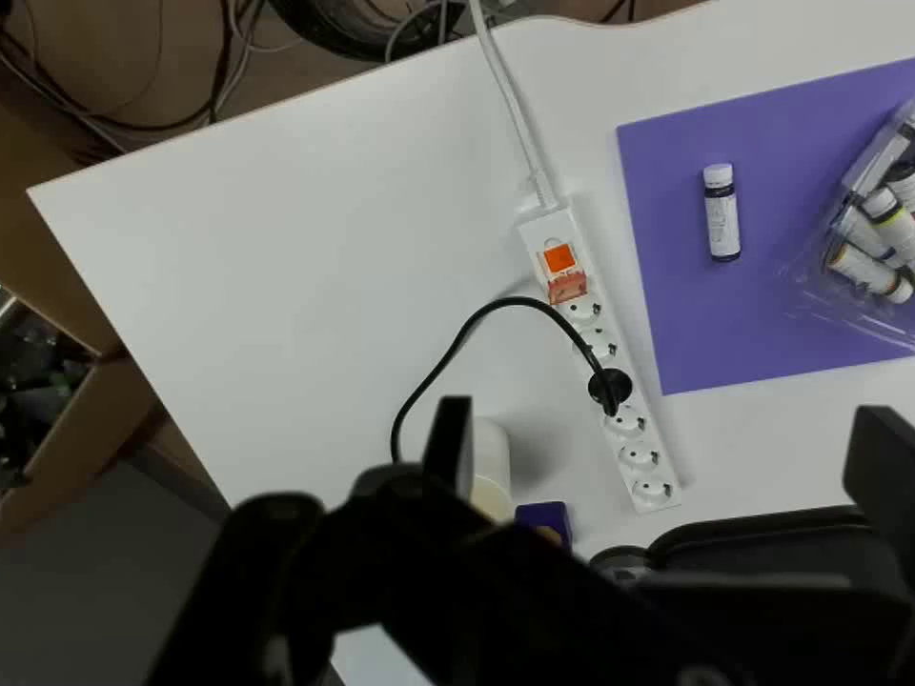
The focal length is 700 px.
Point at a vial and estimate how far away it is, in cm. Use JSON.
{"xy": [717, 174], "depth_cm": 55.3}
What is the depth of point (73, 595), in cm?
139.3
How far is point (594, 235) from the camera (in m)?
0.605
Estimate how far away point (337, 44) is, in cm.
129.9
